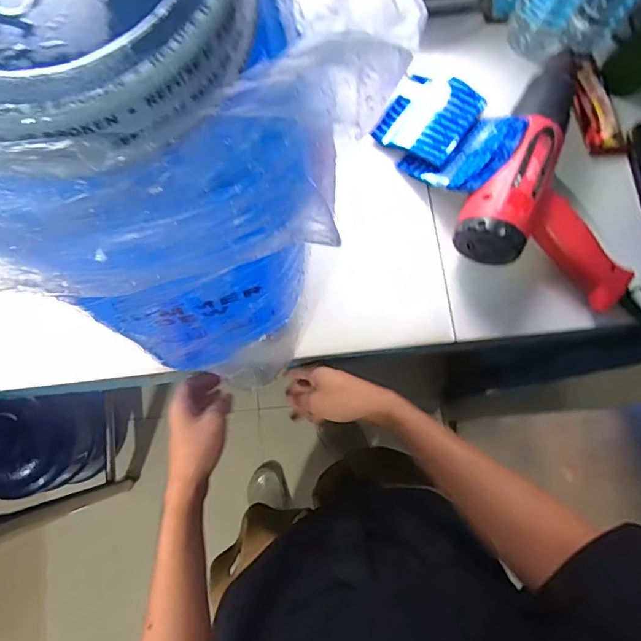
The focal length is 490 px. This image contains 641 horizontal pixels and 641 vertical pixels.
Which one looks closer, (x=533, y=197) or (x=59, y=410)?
(x=533, y=197)

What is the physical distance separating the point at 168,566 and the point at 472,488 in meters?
0.265

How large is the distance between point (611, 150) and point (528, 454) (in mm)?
1020

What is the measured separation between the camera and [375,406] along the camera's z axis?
501 mm

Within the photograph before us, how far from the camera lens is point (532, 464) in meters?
1.433

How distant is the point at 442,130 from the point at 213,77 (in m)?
0.488

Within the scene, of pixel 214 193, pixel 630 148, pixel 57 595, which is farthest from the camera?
pixel 57 595

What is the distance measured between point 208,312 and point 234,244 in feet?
0.358

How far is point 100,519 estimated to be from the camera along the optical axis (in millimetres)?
1306

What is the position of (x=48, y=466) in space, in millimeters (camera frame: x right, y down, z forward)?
(-578, 310, 953)

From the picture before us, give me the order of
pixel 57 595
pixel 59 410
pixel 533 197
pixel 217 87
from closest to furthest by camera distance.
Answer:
pixel 217 87, pixel 533 197, pixel 59 410, pixel 57 595

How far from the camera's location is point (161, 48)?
0.131 metres

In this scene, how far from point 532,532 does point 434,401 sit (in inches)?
39.86

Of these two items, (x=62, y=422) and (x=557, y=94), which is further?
(x=62, y=422)

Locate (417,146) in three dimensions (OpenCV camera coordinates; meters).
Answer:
(0.106, -0.198, 0.585)

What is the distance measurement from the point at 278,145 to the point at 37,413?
94.9 cm

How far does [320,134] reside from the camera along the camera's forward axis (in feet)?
0.662

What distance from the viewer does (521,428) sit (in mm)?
1403

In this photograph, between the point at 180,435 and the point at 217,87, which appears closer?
the point at 217,87

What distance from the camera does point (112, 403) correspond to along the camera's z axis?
1.167 metres

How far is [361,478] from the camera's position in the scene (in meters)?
0.677

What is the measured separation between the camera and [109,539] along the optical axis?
1.307m

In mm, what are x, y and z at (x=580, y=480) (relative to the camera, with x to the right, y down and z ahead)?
(684, 435, 1387)
